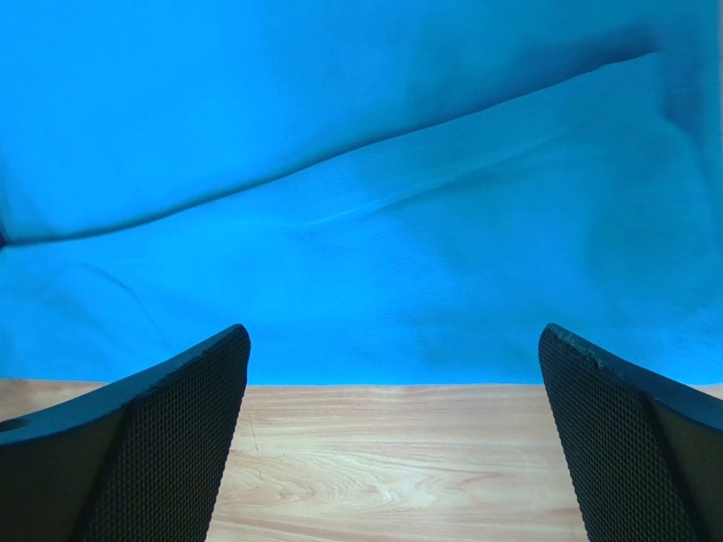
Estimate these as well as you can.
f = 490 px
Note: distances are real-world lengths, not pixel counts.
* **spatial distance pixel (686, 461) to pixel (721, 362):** 12.6 centimetres
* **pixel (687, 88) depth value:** 13.3 centimetres
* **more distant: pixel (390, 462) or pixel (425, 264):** pixel (390, 462)
